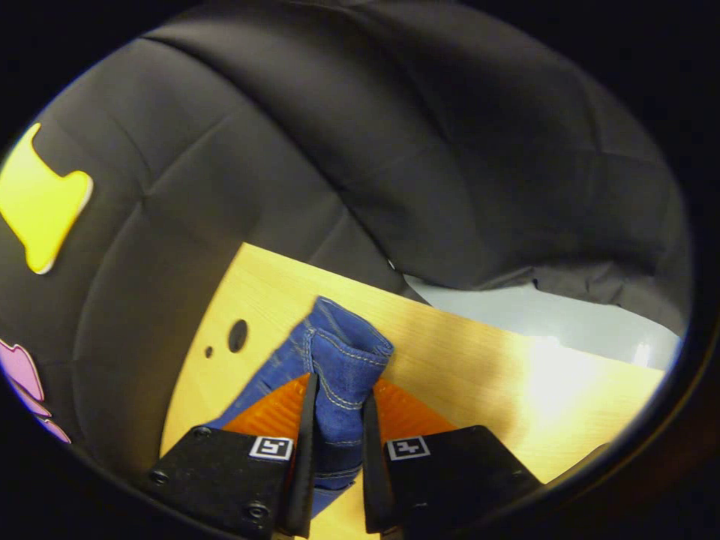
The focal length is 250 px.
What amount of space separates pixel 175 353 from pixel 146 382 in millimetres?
115

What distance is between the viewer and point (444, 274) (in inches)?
37.97

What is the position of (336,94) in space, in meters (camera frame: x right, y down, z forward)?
(-0.034, -0.408, 0.367)

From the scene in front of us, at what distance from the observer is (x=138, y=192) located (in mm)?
244

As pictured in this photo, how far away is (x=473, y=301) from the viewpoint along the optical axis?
1136mm

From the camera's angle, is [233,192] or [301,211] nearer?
[233,192]

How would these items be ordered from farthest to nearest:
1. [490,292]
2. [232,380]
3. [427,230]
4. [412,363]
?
[490,292] > [427,230] > [232,380] > [412,363]

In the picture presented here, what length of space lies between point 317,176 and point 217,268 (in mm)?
360

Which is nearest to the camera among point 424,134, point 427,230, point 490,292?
point 424,134

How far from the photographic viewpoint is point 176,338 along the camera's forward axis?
36.3 centimetres

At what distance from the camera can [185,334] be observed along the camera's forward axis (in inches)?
14.98

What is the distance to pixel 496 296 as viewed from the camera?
1.105 meters

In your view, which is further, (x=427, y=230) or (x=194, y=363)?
(x=427, y=230)

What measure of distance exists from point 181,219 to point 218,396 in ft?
1.182

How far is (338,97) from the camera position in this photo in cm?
37.2

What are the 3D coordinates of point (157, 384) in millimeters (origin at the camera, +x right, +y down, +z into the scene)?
(-429, 282, 320)

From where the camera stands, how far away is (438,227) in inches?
28.17

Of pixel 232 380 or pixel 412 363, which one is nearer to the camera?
pixel 412 363

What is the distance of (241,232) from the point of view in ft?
1.467

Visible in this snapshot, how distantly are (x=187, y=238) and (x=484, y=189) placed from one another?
69.3 cm

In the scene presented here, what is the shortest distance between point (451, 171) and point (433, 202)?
0.123 meters

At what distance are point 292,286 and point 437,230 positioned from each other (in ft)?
1.789

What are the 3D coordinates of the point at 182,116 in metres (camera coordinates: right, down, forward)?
(-0.304, -0.322, 0.254)
